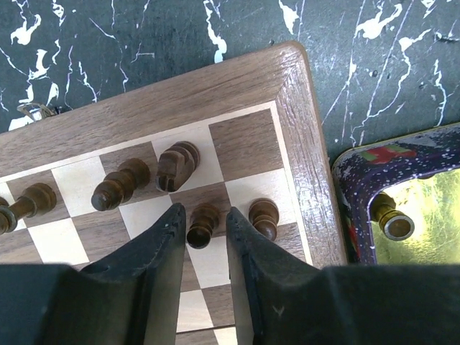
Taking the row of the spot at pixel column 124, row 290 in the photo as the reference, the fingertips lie above it.
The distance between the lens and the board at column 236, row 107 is 14.9cm.
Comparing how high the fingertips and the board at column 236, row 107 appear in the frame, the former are lower.
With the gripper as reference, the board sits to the right.
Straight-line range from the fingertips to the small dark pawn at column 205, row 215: 0.8cm.
